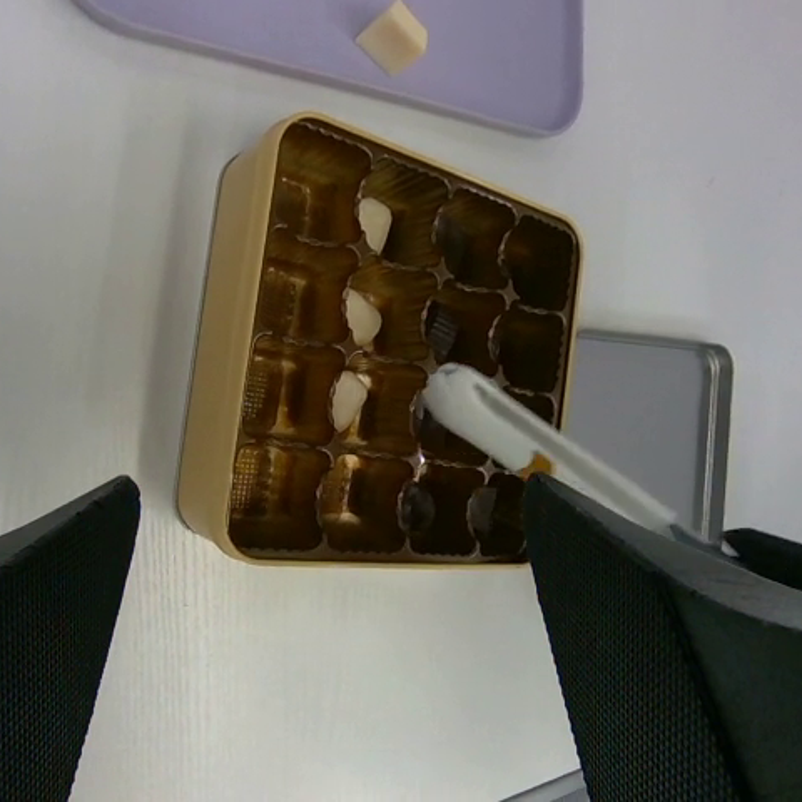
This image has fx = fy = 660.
Q1. If you want to line up with the purple tray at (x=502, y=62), is it a left or a right move? Answer in a sentence.
A1. To bring the tool in line with the purple tray, nudge it right.

